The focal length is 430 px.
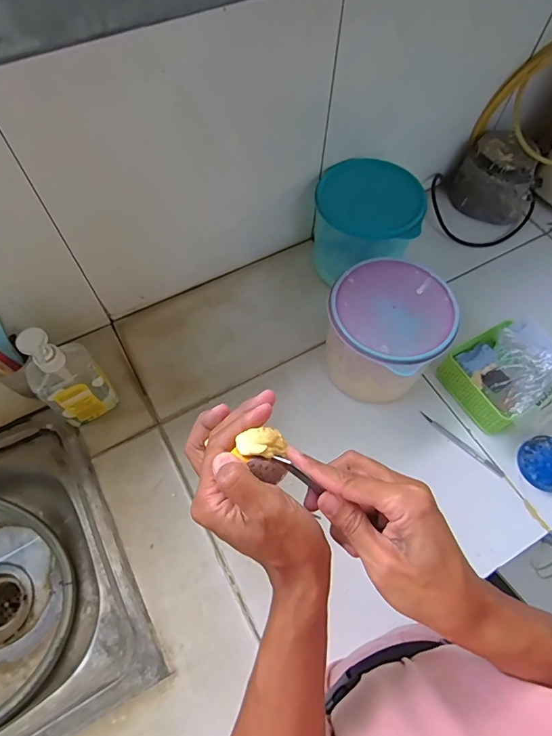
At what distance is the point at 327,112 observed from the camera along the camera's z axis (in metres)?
0.611

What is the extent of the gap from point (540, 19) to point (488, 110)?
13.8cm

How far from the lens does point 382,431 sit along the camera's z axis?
0.647 metres

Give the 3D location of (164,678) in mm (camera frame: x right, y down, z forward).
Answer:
(-130, 363, 499)

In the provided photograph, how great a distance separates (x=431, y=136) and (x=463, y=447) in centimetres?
62.2

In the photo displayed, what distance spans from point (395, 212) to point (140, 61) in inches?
15.84

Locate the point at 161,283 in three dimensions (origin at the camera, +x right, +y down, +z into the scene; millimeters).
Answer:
(-196, -145, 731)

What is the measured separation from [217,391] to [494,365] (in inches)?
16.47

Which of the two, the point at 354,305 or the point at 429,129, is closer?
the point at 354,305

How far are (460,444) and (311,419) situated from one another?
0.731 feet

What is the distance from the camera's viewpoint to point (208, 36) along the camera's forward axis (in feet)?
1.816

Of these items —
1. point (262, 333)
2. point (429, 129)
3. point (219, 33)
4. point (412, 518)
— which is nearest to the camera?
point (412, 518)

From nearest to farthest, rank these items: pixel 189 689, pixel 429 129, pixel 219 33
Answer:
1. pixel 189 689
2. pixel 219 33
3. pixel 429 129

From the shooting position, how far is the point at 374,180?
2.176 ft

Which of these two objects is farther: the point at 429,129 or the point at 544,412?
the point at 429,129

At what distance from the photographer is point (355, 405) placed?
66.2cm

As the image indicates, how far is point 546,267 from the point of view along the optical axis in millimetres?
815

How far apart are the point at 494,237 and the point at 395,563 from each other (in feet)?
2.554

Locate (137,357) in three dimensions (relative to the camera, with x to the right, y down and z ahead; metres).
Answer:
(-0.226, -0.018, 0.697)

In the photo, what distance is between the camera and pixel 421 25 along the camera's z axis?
76.9 cm

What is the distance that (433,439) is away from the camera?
0.640 meters

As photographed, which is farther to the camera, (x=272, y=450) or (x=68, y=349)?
(x=68, y=349)

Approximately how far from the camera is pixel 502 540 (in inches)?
22.48
